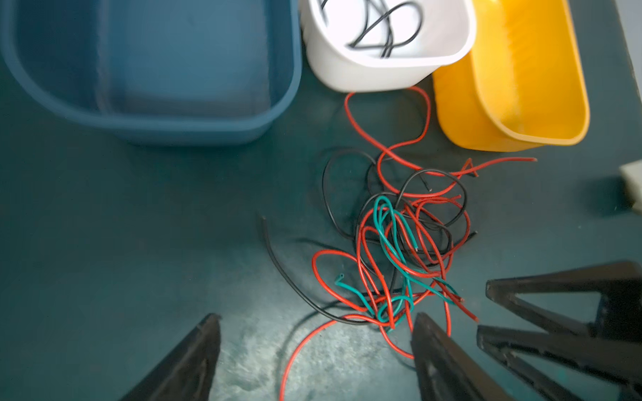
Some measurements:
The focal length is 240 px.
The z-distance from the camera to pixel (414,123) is 11.0 inches.
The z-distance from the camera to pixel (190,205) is 7.7 inches.
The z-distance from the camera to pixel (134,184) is 7.3 inches.
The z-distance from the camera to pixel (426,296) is 10.0 inches.
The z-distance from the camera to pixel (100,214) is 6.9 inches.
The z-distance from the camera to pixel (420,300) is 9.4 inches.
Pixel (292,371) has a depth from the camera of 8.1 inches.
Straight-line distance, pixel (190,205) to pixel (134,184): 1.7 inches.
